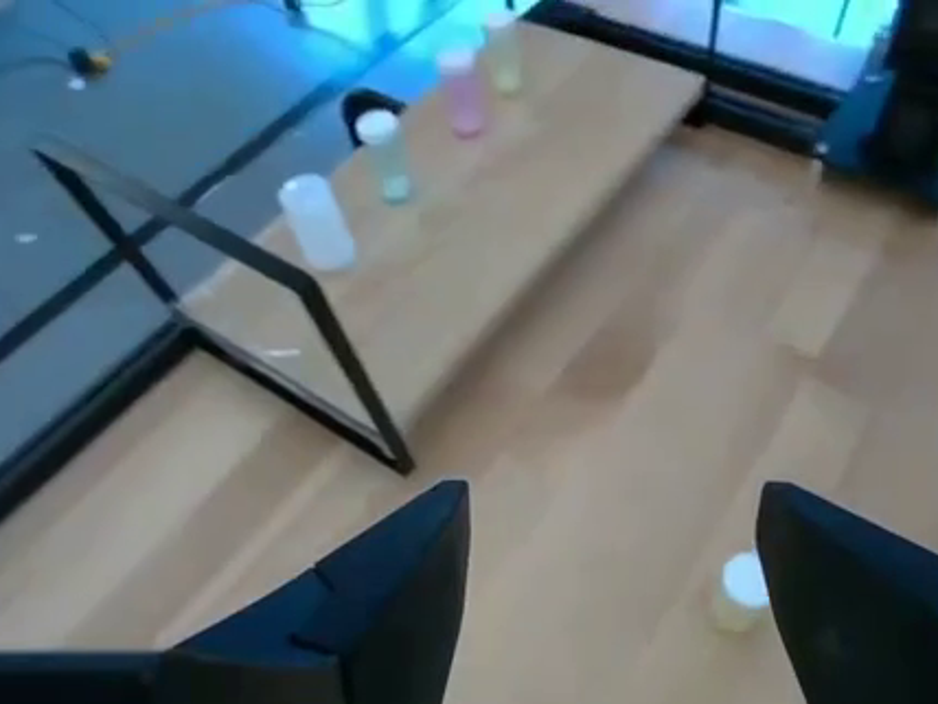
Robot, how far up or down in your own frame do you need to shift to line up with the tiny white-capped round bottle at pixel (378, 123)? 3 inches up
gripper pushed 30 inches where it points... still short of the tiny white-capped round bottle at pixel (378, 123)? nope
Please give the horizontal and the vertical move that line up the jaws with the white bottle at pixel (314, 218). 6 inches to the left, then 0 inches up
Along the tool's pointing axis, how far past the tip is the white bottle at pixel (314, 218)? approximately 14 inches
distance left right from fingers to the tiny white-capped round bottle at pixel (378, 123)? 5 inches to the left
